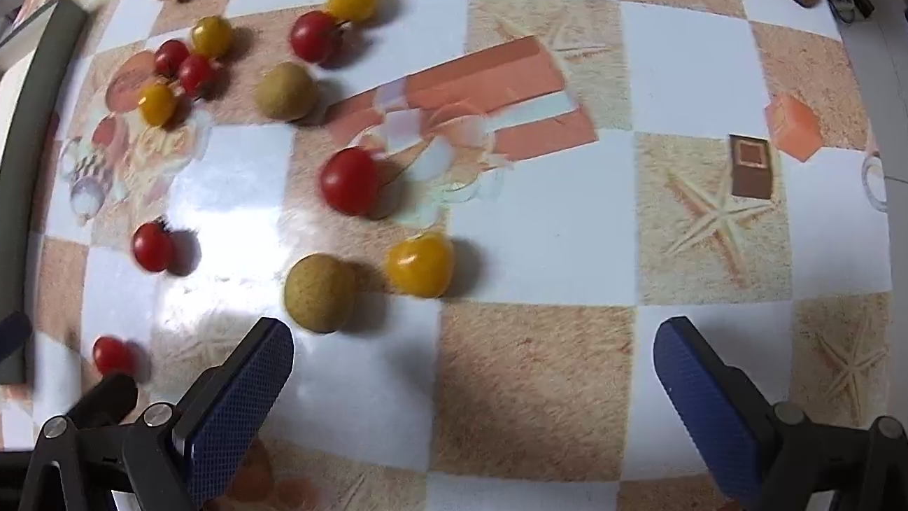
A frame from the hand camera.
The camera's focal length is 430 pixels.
1. Quick check: width of the red tomato at pixel x=348, y=180 in cm? Roughly is fine. Don't use digits.
Two centimetres
2. quick check: the red tomato at pixel x=348, y=180 or the yellow cherry tomato at pixel x=351, y=1 closer to cam?
The red tomato
